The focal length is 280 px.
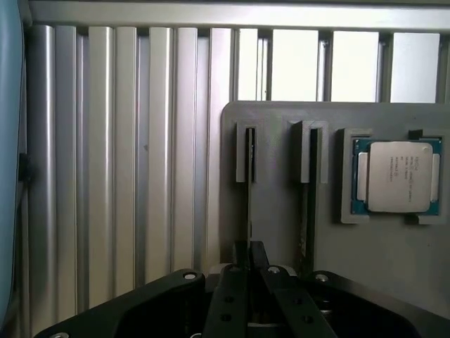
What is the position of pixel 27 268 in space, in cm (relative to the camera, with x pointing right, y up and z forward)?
(-13.4, -6.6, 18.6)

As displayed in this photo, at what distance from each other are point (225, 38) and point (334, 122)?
0.295ft

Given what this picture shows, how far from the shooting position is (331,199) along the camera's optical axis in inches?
6.94

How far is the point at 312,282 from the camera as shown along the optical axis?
10.0 cm

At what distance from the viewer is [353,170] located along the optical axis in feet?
0.541

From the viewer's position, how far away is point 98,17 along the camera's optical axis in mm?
181

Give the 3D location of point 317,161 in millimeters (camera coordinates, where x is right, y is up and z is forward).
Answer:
(51, 6, 151)

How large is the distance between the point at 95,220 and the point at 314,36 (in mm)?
191

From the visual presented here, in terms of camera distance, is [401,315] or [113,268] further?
[113,268]

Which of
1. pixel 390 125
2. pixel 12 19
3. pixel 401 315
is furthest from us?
pixel 390 125

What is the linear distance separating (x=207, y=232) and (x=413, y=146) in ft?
0.446

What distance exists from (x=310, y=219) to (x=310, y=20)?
0.424 feet

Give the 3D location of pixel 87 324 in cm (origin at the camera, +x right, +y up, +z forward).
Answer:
(-3.7, -4.1, 7.4)

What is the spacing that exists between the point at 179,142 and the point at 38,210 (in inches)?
4.18

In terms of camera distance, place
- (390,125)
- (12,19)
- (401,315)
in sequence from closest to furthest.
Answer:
(401,315)
(12,19)
(390,125)

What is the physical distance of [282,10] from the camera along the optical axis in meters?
0.181

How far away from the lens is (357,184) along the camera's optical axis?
16.4 cm

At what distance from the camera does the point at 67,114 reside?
0.185m

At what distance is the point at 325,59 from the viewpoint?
184 millimetres

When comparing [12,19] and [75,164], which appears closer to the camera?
[12,19]

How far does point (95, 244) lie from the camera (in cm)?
18.6

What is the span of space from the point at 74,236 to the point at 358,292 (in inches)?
6.90

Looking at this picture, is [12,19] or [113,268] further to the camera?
[113,268]
